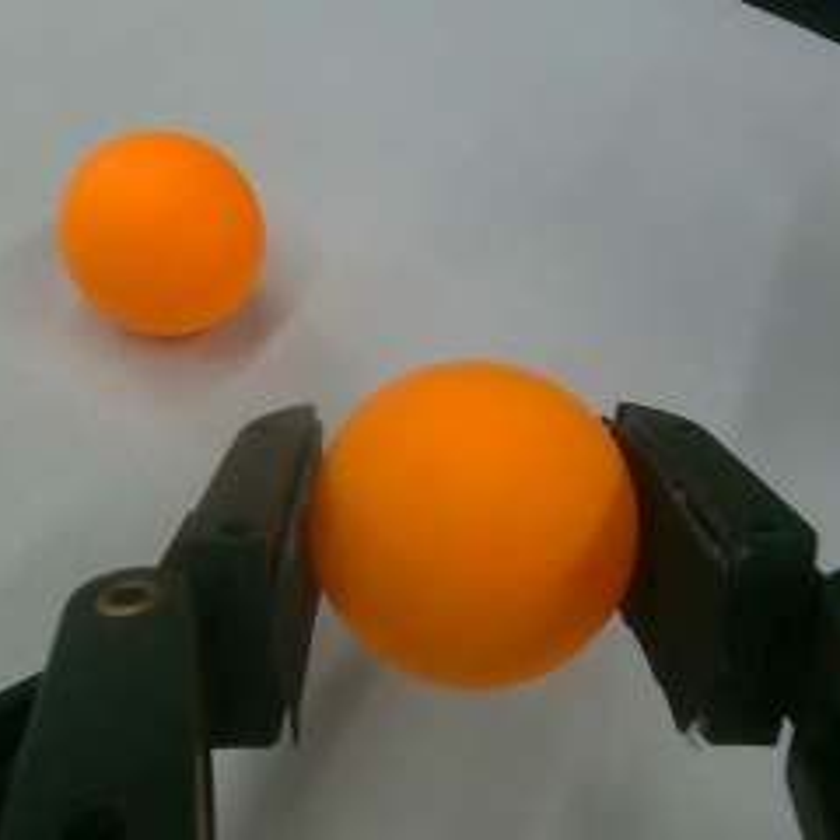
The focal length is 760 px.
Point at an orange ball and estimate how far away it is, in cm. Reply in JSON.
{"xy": [470, 502], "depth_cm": 6.9}
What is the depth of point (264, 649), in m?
0.068
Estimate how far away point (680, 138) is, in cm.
25.1
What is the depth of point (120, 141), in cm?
14.3
